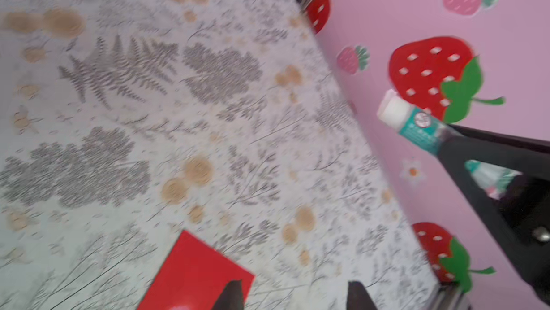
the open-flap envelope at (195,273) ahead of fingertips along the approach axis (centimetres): 16.2
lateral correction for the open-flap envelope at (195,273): left
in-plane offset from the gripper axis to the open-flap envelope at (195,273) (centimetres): 11.8 left / 20.1 down
